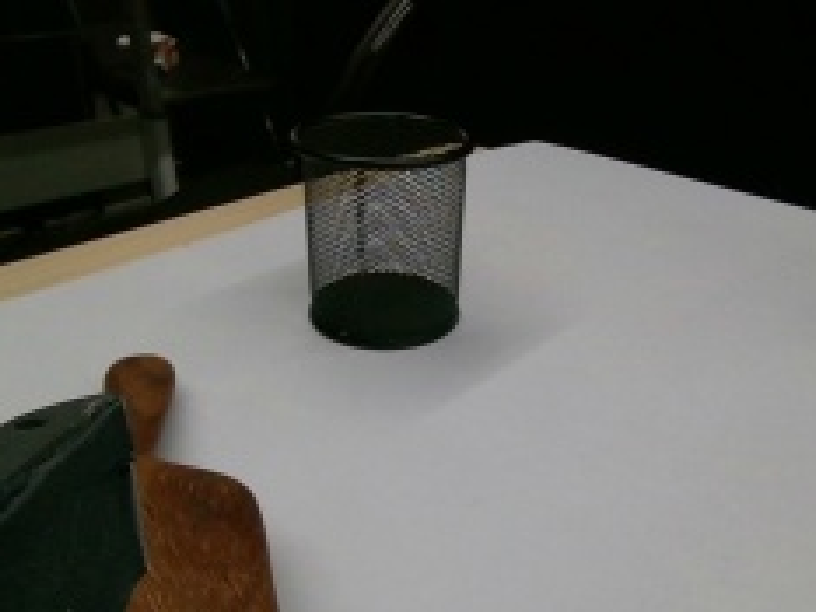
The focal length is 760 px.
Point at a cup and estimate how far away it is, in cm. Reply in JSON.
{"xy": [379, 159], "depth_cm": 36.8}
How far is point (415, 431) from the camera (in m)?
0.336
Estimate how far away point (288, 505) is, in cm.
29.3
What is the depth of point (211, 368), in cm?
37.2
